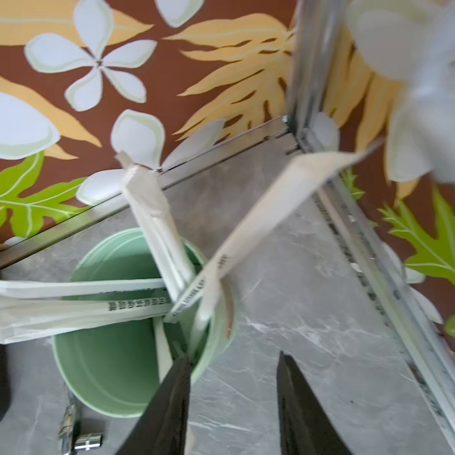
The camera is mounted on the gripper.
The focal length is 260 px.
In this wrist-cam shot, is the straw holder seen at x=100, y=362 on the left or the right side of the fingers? left
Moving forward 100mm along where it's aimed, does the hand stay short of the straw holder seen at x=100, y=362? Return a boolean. false
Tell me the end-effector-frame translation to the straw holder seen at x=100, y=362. left by 90mm, then down by 72mm, then forward by 58mm
